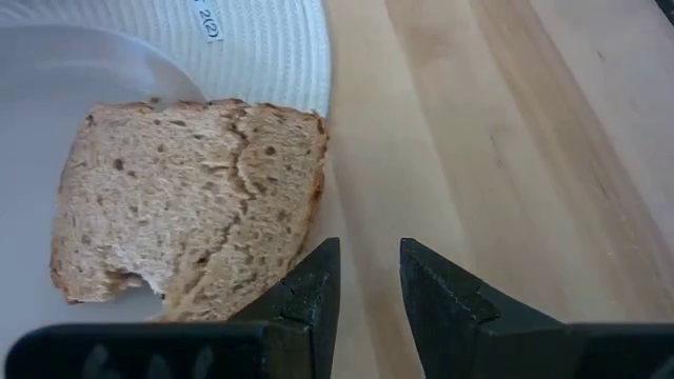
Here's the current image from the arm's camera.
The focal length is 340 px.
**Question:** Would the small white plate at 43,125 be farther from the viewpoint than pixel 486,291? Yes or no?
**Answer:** Yes.

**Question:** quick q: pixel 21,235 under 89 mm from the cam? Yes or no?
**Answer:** No.

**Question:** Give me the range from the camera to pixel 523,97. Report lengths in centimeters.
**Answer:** 16.1

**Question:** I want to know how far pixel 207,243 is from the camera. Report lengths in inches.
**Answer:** 4.2

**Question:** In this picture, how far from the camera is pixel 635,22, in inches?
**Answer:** 7.0

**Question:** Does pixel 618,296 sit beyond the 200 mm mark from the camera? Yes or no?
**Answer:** No.

